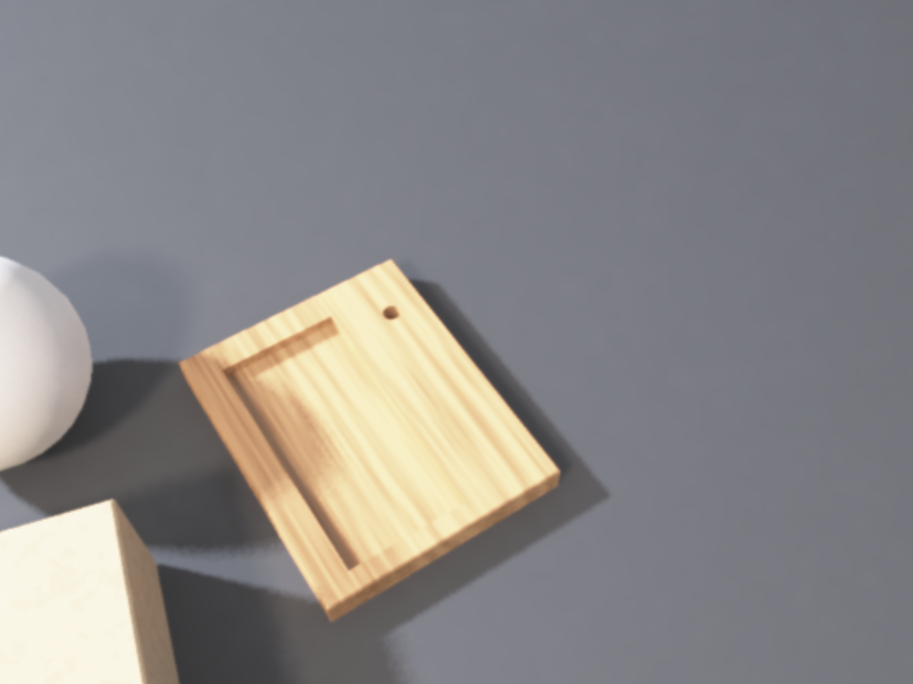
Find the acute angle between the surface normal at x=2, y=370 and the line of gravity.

around 51 degrees

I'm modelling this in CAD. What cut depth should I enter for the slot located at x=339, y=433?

around 4 mm

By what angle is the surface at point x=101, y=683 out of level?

around 0 degrees

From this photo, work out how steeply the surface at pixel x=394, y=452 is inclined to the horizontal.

around 0 degrees

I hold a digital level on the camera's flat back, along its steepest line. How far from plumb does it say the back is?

around 55 degrees

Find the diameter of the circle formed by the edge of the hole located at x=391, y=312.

around 5 mm

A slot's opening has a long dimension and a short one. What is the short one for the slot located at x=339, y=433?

around 35 mm

